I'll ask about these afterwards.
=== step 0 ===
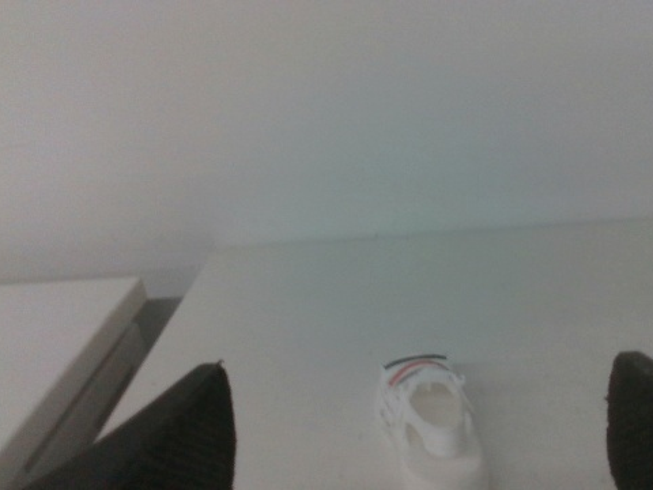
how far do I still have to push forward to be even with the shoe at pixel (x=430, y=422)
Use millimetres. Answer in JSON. {"estimate_mm": 181}
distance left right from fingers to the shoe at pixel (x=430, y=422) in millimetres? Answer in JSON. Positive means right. {"right_mm": 12}
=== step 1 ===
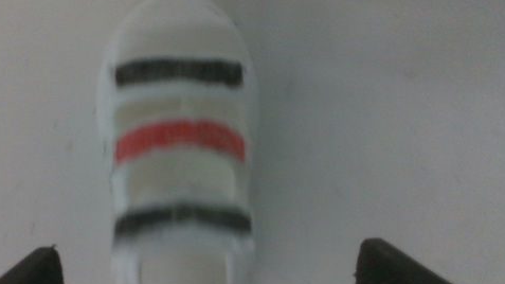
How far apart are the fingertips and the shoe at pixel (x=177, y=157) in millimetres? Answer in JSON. {"estimate_mm": 43}
